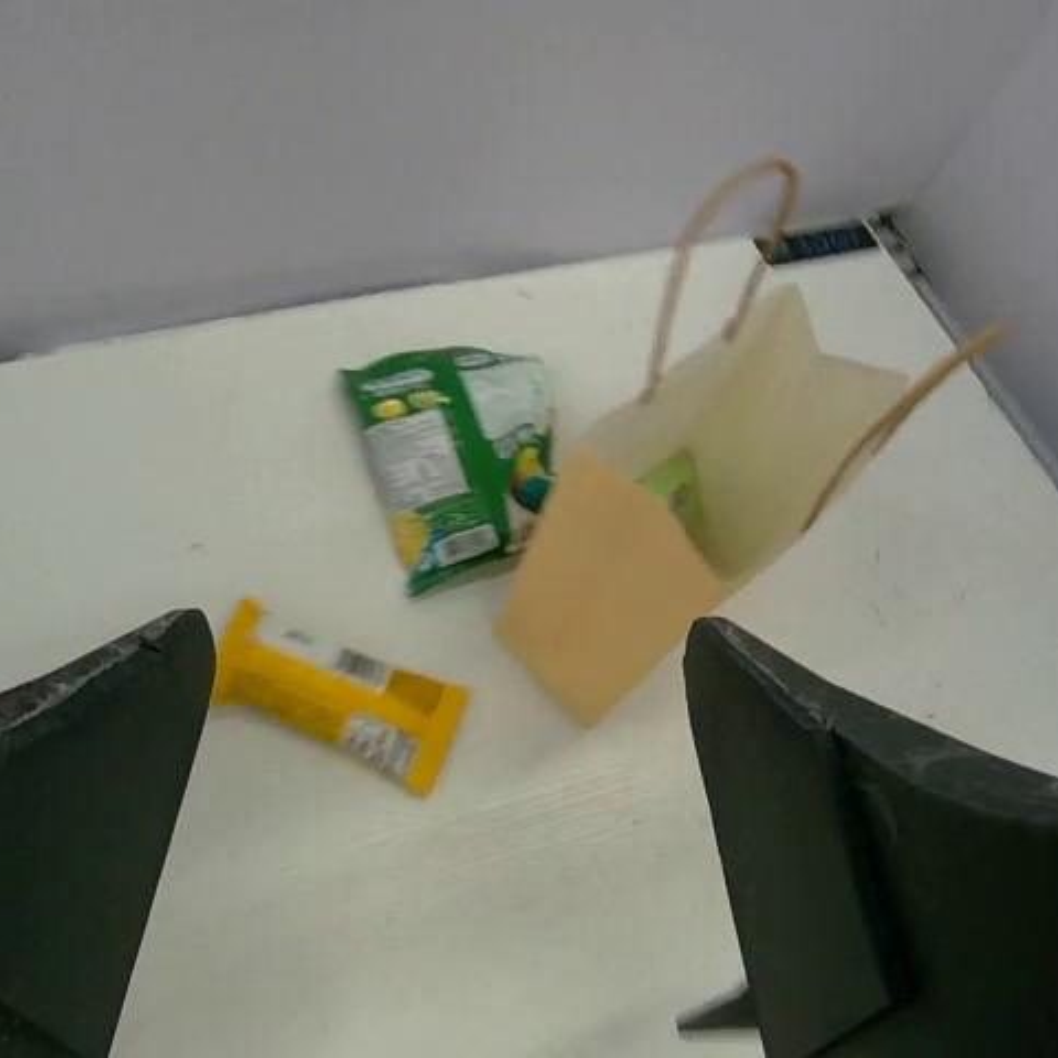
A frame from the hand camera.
Question: Could you tell me the width of the green pouch seen at (455,419)? Measure in meters. Answer in a sentence.
Answer: The true width of the green pouch seen at (455,419) is 0.113 m.

Question: I want to know how far the tan paper bag seen at (779,419) is from the green pouch seen at (455,419). Measure in meters. Answer in a sentence.
Answer: From the tan paper bag seen at (779,419) to the green pouch seen at (455,419) it is 0.204 m.

Question: Tell me the distance from the viewpoint to the green pouch seen at (455,419). Measure in meters. Answer in a sentence.
Answer: From where the picture was taken, the green pouch seen at (455,419) is about 0.546 m away.

